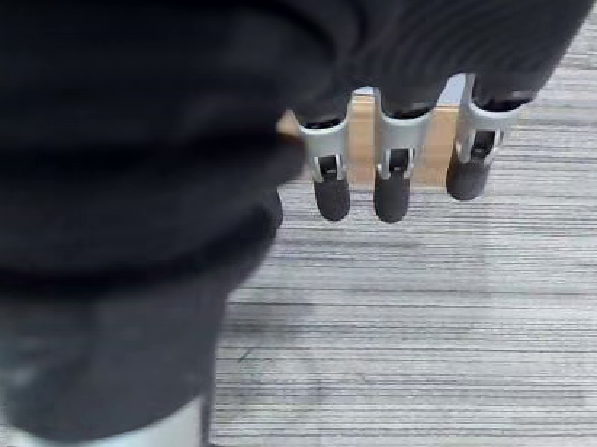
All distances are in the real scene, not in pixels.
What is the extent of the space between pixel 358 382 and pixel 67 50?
0.625 m

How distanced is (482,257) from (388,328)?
0.188 meters

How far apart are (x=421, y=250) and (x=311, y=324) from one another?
205 mm

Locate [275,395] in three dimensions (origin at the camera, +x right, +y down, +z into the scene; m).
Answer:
(-0.033, 0.234, 0.610)

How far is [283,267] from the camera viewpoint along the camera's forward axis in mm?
678

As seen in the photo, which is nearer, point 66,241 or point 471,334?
point 66,241

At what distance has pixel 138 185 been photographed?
0.214 ft

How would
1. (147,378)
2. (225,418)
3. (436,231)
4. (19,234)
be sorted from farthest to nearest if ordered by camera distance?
(436,231) → (225,418) → (147,378) → (19,234)

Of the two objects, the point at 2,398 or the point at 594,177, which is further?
the point at 594,177

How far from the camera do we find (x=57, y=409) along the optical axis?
0.280 ft

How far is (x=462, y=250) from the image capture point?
0.700 m

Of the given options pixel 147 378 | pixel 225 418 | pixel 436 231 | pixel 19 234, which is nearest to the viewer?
pixel 19 234

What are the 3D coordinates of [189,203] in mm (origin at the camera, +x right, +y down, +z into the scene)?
(-16, -3, 68)

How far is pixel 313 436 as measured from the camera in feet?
1.946

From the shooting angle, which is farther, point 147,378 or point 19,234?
point 147,378

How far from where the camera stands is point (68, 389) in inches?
3.25

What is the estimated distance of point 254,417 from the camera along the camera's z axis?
598 millimetres

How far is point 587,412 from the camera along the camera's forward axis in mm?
618

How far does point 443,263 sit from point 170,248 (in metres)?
0.666

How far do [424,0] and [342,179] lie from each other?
10.5 centimetres

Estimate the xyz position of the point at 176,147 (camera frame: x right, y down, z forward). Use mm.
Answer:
(-17, -10, 65)

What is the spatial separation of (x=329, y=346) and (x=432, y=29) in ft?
1.957

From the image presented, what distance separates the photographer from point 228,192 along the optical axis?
69 mm
